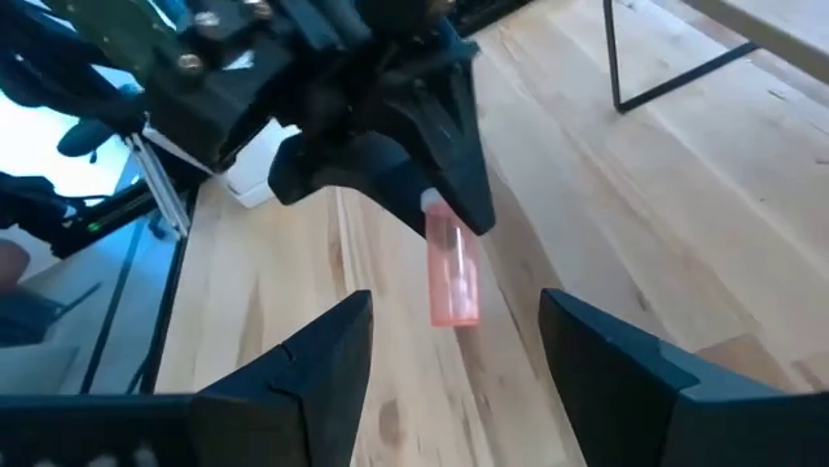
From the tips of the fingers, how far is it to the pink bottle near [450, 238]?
8.3 cm
